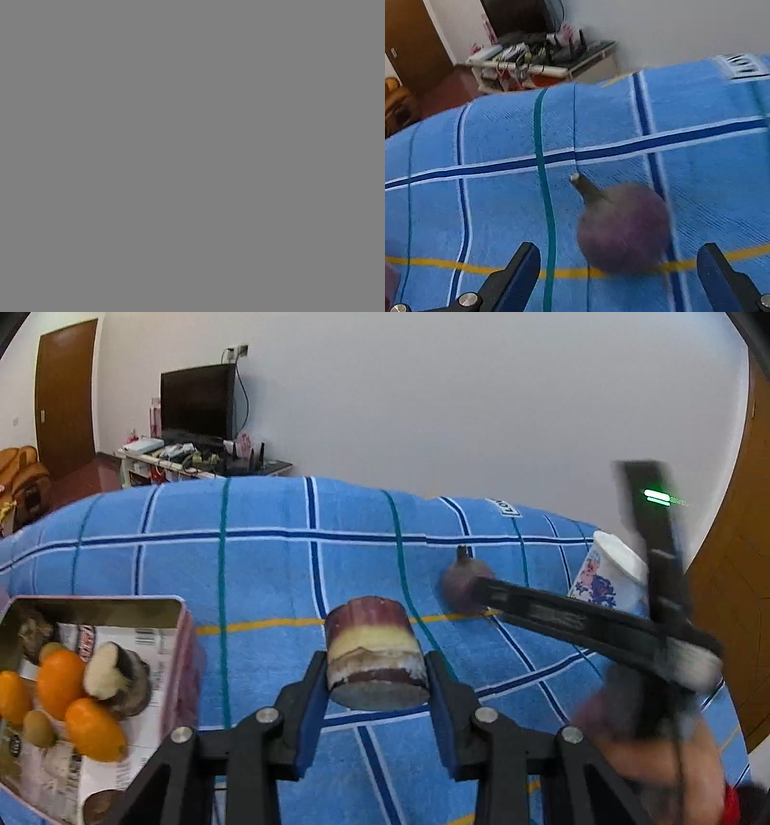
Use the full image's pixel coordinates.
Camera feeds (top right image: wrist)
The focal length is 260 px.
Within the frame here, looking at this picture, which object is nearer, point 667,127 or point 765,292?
point 765,292

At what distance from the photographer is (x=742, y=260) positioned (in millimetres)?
121

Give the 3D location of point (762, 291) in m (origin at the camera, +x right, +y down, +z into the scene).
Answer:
(0.098, 0.073, 0.102)

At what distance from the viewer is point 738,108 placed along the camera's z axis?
14.1cm

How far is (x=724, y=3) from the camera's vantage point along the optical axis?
0.793 m

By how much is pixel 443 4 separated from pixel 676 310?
3.947 meters

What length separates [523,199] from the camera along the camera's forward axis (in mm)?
186

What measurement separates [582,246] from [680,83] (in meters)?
0.120

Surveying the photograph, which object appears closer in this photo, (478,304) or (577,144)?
(478,304)

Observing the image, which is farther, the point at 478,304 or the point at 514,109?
the point at 514,109

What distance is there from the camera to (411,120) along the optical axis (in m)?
2.759

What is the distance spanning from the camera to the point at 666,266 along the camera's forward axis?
136mm

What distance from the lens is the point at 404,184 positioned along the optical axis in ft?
0.769

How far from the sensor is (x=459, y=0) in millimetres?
2391

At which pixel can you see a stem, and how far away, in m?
(588, 189), 0.134 m

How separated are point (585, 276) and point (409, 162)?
0.703ft

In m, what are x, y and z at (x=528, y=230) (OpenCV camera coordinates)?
(-0.036, 0.053, 0.181)

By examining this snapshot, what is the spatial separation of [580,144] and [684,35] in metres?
1.125
